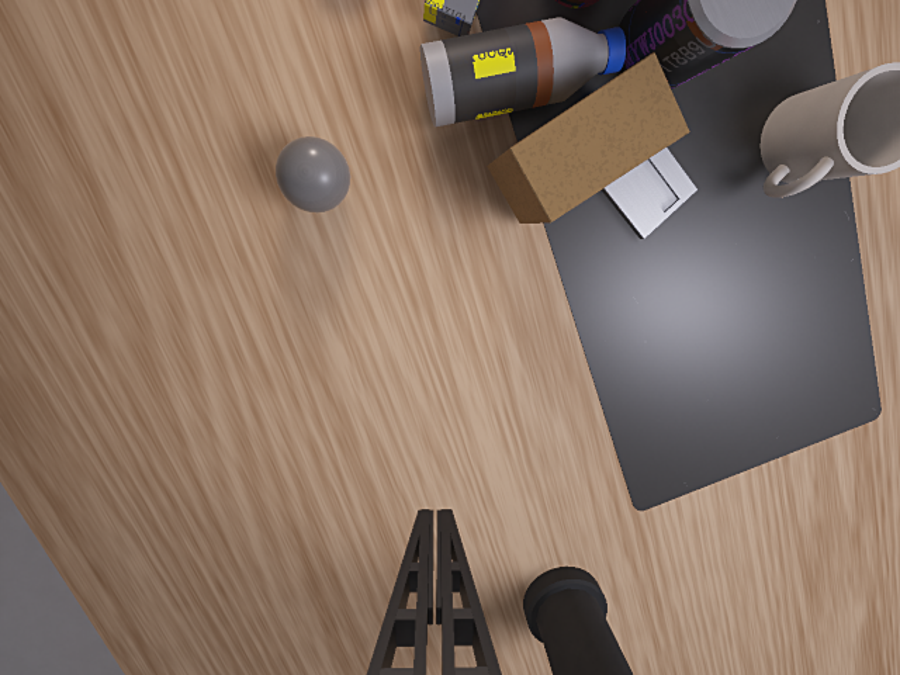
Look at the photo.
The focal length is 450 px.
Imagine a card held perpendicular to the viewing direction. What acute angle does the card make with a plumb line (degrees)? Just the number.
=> 75
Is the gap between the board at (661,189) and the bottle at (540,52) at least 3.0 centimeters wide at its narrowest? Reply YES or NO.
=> YES.
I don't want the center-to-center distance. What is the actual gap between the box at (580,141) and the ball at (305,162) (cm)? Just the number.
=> 11.4
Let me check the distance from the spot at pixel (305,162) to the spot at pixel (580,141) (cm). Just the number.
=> 19.4
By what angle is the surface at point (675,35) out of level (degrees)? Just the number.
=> 90
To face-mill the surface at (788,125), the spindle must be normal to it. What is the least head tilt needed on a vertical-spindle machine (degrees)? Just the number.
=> 90
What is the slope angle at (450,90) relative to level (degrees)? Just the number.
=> 25
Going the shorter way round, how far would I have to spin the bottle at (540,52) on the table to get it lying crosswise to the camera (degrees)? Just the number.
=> 11
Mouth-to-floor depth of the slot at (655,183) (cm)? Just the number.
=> 0.4
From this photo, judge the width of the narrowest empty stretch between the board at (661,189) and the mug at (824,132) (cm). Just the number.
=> 5.2
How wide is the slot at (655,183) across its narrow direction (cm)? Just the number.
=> 1.8
